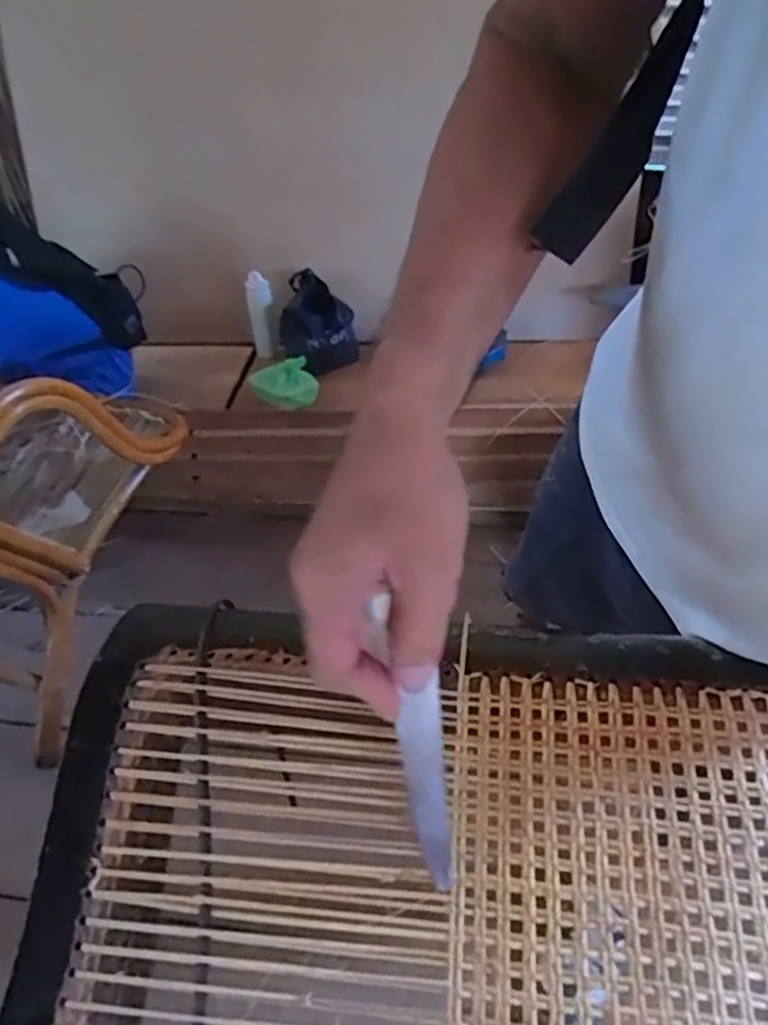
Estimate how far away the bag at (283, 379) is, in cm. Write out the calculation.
Opposite edges: (259, 398), (314, 376)
Real size ≈ 14.5 cm
Apparent size = sqrt((314 - 259)^2 + (398 - 376)^2) = 59 px
Focal length ≈ 660 px
Distance from the camera = focal length * real size / apparent size = 660 * 14.5 / 59 = 162.2 cm
